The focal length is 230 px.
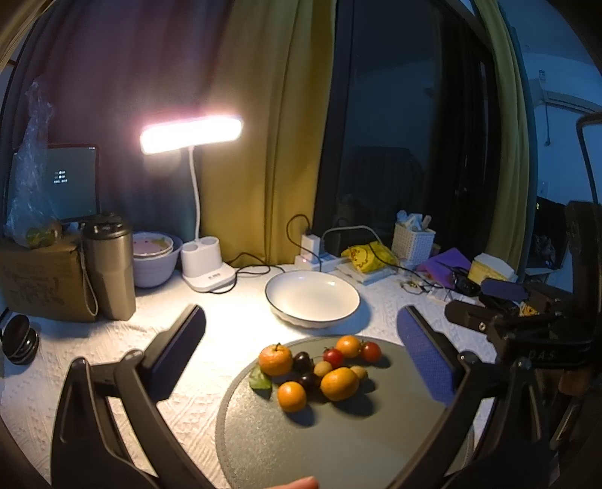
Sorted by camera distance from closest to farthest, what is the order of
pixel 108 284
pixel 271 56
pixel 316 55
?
1. pixel 108 284
2. pixel 271 56
3. pixel 316 55

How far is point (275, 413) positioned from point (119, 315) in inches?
11.19

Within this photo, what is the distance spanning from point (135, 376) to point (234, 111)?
450mm

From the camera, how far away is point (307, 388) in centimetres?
22.9

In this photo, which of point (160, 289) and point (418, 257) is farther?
point (418, 257)

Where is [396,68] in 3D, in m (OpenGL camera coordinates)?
(0.349, 0.637, -0.605)

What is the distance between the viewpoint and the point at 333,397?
21.4 centimetres

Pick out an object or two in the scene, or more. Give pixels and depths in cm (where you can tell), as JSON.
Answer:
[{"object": "steel tumbler", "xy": [108, 266], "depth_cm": 24.7}, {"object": "lit desk lamp", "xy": [191, 132], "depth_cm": 27.4}, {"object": "empty white bowl", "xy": [312, 296], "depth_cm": 45.2}, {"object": "cardboard box", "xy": [38, 282]}, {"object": "round grey mat", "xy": [338, 444]}]

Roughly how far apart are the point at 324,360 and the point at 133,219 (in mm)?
495

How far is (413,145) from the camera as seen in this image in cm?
77.2

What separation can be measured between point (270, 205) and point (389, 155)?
0.479 meters

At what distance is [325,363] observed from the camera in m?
0.263

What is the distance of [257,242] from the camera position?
1.794ft

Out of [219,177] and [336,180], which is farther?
[336,180]

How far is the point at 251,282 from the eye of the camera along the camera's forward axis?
0.491 meters

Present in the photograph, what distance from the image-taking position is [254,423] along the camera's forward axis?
188 millimetres

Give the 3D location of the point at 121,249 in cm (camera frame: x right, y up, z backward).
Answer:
(-25.7, -0.8, -25.9)

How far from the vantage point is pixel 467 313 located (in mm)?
130
